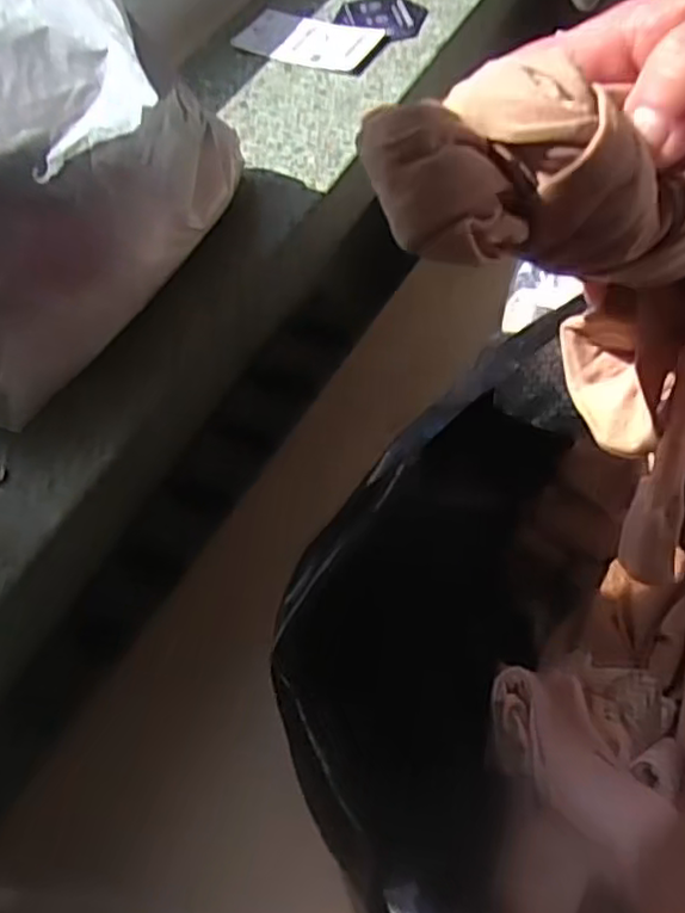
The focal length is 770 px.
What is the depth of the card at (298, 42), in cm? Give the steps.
Endpoints: (240, 31), (372, 54)
Physical size ≈ 9.5 cm
Size in the image = √((372 - 240)² + (54 - 31)²) = 134 px
Distance = focal length × physical size / size in the image = 770 × 9.5 / 134 = 54.6 cm
